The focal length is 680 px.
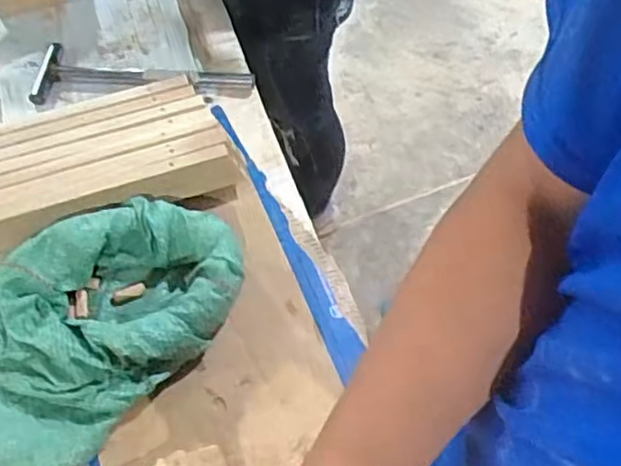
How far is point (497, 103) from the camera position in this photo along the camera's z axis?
6.403 feet

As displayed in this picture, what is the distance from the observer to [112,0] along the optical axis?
1.02 metres

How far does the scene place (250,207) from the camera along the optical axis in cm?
78.9

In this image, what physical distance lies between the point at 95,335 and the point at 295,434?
0.21 meters

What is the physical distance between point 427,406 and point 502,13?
2.03 m

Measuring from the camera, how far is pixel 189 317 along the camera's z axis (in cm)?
65.5

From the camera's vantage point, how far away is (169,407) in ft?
2.15

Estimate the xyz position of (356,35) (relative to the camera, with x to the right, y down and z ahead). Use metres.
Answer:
(0.140, -0.604, 2.081)

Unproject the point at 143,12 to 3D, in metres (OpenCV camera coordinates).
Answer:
(-0.254, -0.334, 1.015)

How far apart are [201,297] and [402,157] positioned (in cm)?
129.3

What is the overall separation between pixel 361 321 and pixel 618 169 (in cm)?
49.3

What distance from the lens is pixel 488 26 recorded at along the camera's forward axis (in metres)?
2.12

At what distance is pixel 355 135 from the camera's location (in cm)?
189.7

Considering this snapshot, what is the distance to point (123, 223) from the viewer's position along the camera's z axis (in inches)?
27.78

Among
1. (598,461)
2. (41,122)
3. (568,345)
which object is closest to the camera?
(598,461)

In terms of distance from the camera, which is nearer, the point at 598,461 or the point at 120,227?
the point at 598,461

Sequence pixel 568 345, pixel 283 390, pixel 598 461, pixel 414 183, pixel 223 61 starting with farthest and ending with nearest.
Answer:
pixel 414 183 > pixel 223 61 > pixel 283 390 > pixel 568 345 > pixel 598 461

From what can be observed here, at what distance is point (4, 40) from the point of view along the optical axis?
1.00m

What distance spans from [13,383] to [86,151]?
0.28m

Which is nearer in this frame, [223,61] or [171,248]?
[171,248]

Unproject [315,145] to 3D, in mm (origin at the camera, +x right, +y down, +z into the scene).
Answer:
(9, -182, 1420)

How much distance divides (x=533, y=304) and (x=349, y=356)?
37.7 cm

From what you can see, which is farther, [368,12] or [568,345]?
[368,12]
